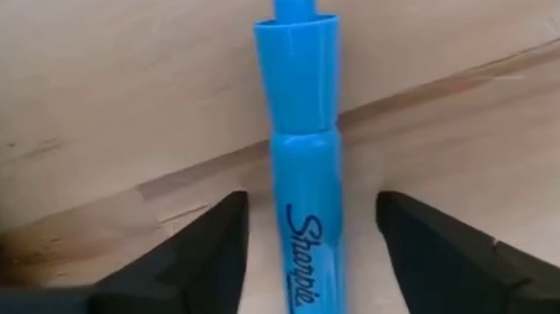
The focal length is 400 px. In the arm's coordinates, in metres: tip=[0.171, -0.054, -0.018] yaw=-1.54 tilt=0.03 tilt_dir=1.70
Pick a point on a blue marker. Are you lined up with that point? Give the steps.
Blue marker: pixel (304, 207)
Going straight down, the gripper lands at: (322, 211)
Gap right in the picture ≈ -0.006 m
Gap up in the picture ≈ 0.010 m
Picture right, in the arm's axes = (cos(yaw), sin(yaw)) = (cos(-1.54), sin(-1.54)) = (0.031, -1.000)
Picture up, in the arm's axes = (-sin(yaw), cos(yaw)) = (1.000, 0.031)
Move = gap right × picture right + gap up × picture up = -0.006 × (0.031, -1.000) + 0.010 × (1.000, 0.031) = (0.010, 0.006) m
Goal = tip + move = (0.171, -0.054) + (0.010, 0.006) = (0.181, -0.048) m
Length of the move = √(0.010² + 0.006²) = 0.012 m
Lined up (within 0.02 m)? 0.012 < 0.02, so yes
